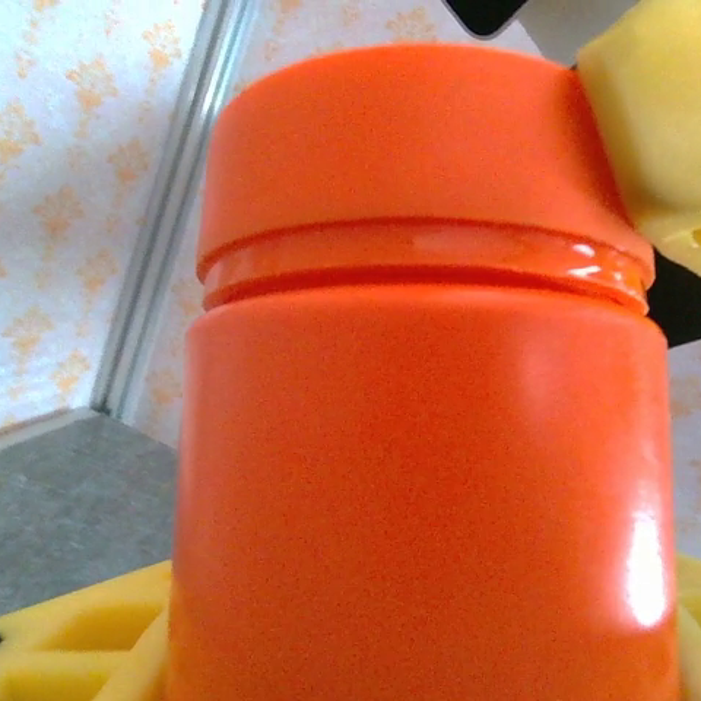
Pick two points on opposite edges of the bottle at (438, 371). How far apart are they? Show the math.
Physical span ≈ 5.0 cm
Edges: (186, 371), (666, 371)
Span in pixels = 666 − 186 = 480 px
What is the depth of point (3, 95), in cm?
45.2
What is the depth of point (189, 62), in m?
0.626
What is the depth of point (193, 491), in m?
0.057
